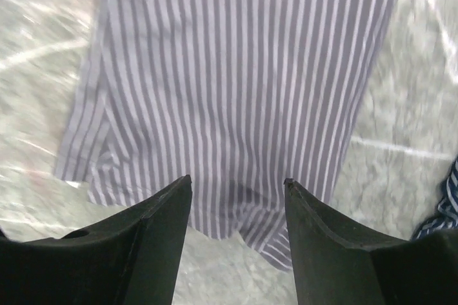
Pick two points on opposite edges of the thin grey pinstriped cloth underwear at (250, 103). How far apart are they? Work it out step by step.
Actual span ≈ 18.3 cm
Opposite edges: (89, 50), (350, 136)
Span in pixels = √((350 − 89)² + (136 − 50)²) = 275 px
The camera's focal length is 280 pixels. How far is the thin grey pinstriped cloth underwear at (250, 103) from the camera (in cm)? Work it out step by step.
Depth = focal length × actual span / span in pixels = 280 × 18.3 / 275 = 18.6 cm
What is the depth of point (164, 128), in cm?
19.4
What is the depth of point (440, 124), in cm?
21.0
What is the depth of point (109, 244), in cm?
6.4
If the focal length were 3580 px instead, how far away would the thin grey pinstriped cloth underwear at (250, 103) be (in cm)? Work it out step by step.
Depth = focal length × actual span / span in pixels = 3580 × 18.3 / 275 = 238.2 cm
